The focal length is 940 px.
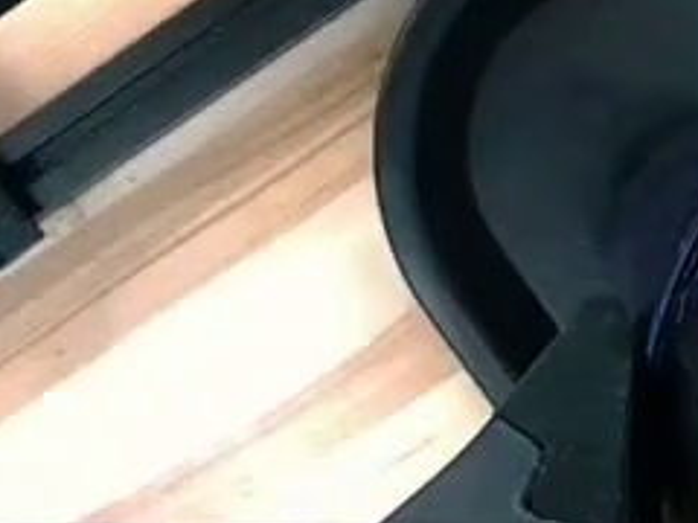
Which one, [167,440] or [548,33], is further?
[167,440]

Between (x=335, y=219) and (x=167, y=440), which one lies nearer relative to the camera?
(x=335, y=219)

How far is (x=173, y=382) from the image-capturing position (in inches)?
10.52

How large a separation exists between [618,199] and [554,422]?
0.565 feet

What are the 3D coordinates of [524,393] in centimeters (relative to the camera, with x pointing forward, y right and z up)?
(7.9, 1.5, -1.1)

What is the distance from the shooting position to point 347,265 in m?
0.251

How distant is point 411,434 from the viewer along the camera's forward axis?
0.261 metres

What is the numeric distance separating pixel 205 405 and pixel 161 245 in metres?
0.044

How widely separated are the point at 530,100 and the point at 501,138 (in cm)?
1.2

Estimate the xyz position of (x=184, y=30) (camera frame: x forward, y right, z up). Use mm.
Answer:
(224, -36, 53)

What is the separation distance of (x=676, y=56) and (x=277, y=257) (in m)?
0.114

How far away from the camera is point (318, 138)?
244mm

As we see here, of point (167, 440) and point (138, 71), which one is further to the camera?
point (167, 440)

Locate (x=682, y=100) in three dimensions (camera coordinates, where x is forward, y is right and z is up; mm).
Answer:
(226, 84, 41)

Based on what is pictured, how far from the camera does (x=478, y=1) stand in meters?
0.213

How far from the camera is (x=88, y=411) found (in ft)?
0.895

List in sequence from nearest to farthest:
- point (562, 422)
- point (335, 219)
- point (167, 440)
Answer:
point (562, 422), point (335, 219), point (167, 440)

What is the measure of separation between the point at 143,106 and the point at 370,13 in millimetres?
57

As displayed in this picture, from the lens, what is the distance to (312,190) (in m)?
0.248

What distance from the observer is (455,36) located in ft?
0.708

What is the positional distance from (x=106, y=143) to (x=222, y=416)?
0.079 m

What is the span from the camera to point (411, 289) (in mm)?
233

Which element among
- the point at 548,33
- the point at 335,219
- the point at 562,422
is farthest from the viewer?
the point at 335,219
